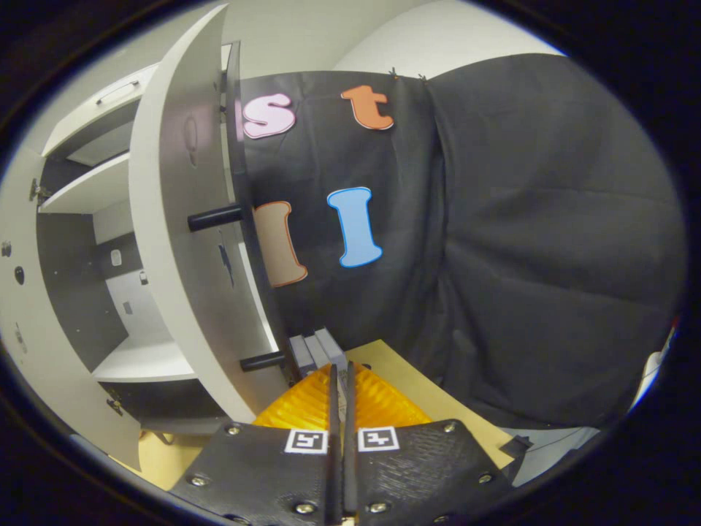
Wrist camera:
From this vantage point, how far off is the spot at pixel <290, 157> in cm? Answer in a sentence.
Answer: It's roughly 70.0 centimetres from the lens.
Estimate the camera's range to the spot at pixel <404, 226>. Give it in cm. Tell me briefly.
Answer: Close to 86.3 centimetres.
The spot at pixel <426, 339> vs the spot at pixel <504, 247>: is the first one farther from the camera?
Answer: Yes.
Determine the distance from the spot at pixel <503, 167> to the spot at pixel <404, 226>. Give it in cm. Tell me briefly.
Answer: ~46.5 centimetres
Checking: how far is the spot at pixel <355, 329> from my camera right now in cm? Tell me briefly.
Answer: 87.4 centimetres, roughly.
